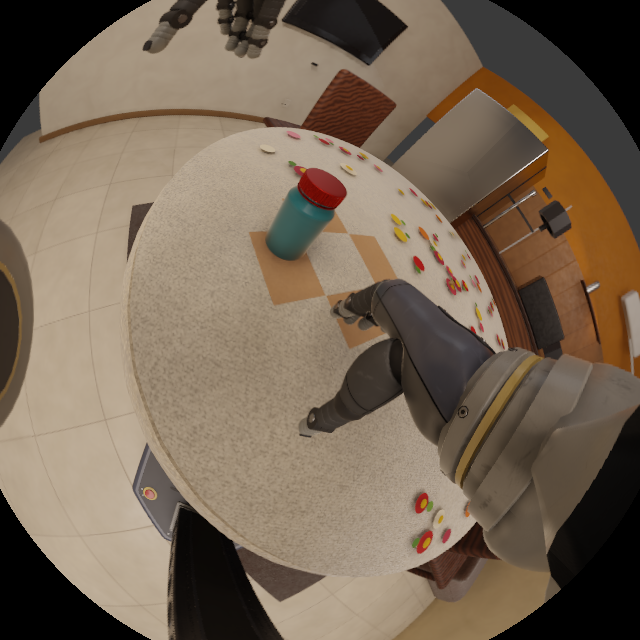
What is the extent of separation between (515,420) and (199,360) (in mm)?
252

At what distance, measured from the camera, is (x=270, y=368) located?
24.9 centimetres

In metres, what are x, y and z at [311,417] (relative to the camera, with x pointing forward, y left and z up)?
(0.143, 0.006, -0.069)

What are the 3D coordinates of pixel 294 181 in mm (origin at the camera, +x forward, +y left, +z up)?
(421, 58, 312)

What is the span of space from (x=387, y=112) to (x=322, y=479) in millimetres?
1556

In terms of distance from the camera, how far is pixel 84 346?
1.813 ft

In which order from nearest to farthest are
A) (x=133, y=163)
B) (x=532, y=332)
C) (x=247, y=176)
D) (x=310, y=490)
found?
(x=310, y=490), (x=247, y=176), (x=133, y=163), (x=532, y=332)

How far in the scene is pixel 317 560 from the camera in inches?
6.37

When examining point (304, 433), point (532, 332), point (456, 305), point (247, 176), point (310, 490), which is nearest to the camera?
point (304, 433)

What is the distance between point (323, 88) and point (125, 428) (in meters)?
3.776

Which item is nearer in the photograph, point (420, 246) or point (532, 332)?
point (420, 246)

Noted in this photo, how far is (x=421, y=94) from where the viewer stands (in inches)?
74.57

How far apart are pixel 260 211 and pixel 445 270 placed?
2.136 feet

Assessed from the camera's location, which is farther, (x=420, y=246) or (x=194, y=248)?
(x=420, y=246)

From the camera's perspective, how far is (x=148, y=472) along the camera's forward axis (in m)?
0.401

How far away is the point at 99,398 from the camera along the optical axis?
0.532 meters

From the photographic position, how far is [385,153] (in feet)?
10.734

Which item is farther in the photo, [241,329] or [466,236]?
[466,236]

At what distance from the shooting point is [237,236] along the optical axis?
293mm

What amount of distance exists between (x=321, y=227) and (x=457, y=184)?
82.31 inches

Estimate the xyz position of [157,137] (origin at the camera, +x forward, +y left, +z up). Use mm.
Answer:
(1101, 1514, 1700)

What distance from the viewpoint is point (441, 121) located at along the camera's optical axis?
50.60 inches

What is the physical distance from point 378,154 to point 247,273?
14.778 ft
